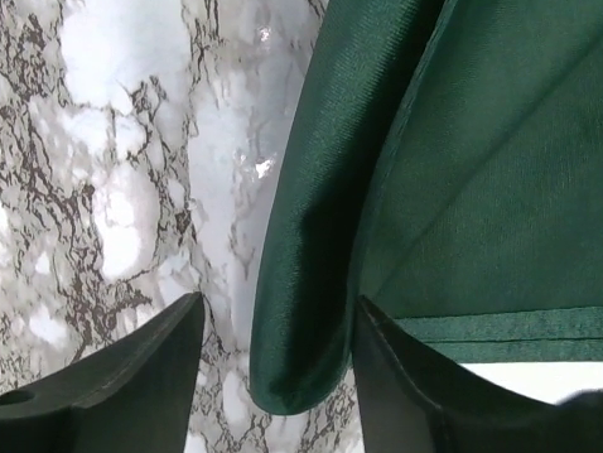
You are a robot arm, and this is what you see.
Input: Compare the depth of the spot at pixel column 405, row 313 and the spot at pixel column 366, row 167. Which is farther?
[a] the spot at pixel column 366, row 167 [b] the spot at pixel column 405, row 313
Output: b
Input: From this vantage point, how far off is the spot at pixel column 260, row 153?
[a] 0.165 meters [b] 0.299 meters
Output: a
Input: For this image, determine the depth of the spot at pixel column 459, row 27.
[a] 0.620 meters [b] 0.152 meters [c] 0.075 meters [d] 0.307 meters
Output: b
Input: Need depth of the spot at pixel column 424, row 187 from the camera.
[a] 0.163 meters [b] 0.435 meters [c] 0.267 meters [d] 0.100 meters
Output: a
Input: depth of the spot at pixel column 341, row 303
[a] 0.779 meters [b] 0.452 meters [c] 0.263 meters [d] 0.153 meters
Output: d
